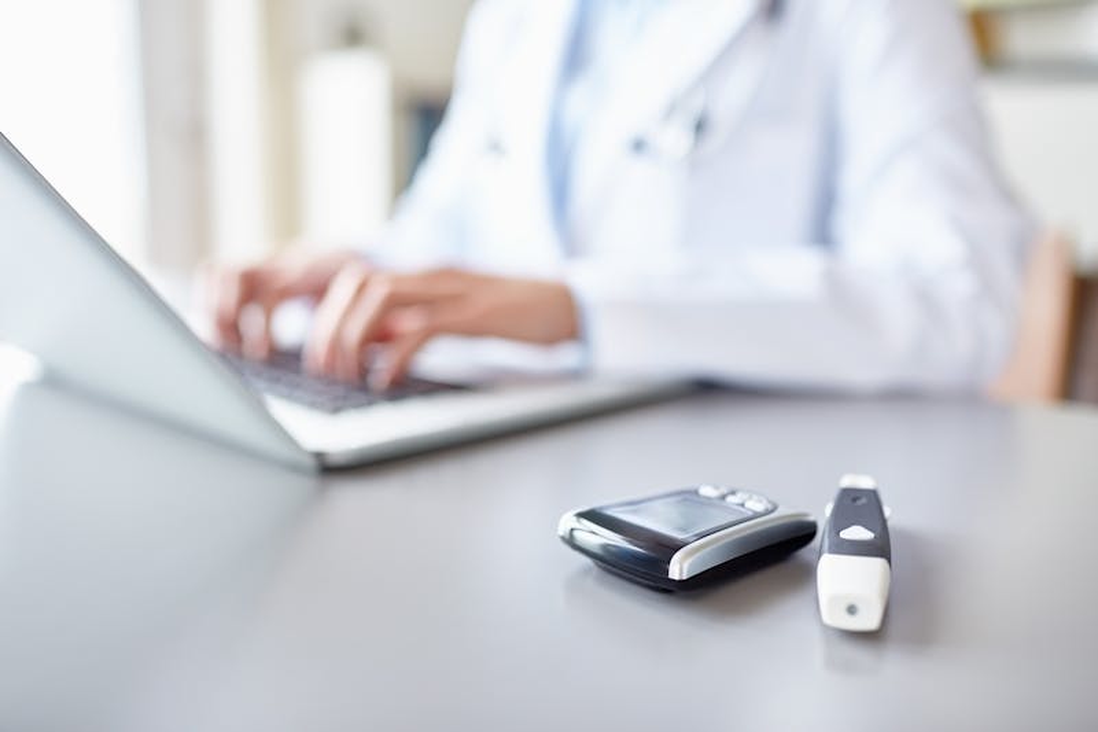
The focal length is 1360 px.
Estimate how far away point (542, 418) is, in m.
0.685
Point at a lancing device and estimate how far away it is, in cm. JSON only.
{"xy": [854, 558], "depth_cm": 44.6}
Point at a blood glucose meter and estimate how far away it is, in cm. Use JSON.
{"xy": [686, 534], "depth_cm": 46.3}
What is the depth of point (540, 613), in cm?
44.9
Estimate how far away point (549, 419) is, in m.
0.689
